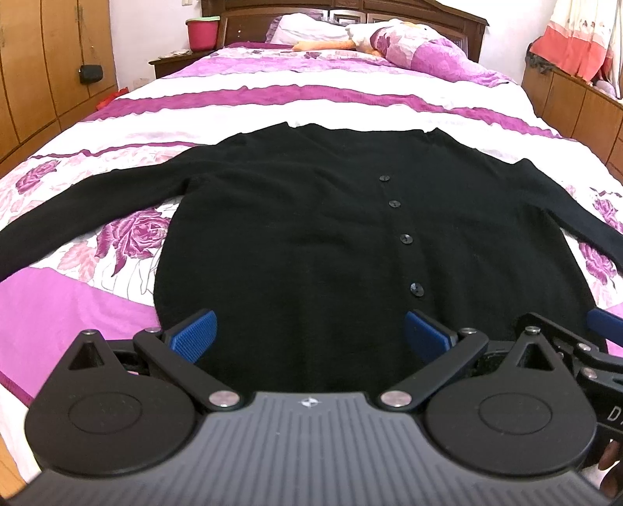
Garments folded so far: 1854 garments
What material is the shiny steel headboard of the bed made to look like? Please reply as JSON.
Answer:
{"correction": "The headboard is not shiny steel; it looks like dark brown wood."}
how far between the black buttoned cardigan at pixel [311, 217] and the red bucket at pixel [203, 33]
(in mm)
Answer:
2045mm.
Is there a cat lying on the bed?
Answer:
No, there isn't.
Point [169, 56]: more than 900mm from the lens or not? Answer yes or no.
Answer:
Yes.
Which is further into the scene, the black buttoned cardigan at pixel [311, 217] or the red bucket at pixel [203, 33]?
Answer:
The red bucket.
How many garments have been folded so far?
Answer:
So far, 1854 garments have been folded.
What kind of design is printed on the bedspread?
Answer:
It has rose-like flowers along with pink, purple and white bands.
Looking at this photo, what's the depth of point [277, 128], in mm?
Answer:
425mm.
